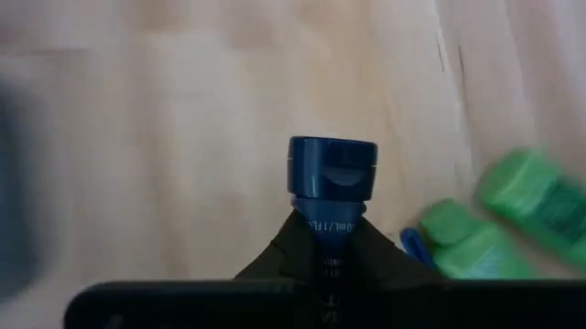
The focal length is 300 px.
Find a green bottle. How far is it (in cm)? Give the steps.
Position in the image: (527, 192)
Edge pixels: (527, 233), (564, 176)
Size in pixels = sqrt((564 - 527)^2 + (233 - 176)^2) = 68 px
Physical size: about 3.4 cm
Depth = focal length * physical size / size in pixels = 300 * 3.4 / 68 = 15.0 cm
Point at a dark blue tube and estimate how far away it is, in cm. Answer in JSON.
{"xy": [332, 164], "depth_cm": 8.4}
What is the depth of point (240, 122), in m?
0.173
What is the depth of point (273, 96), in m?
0.175
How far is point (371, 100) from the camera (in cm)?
17.6
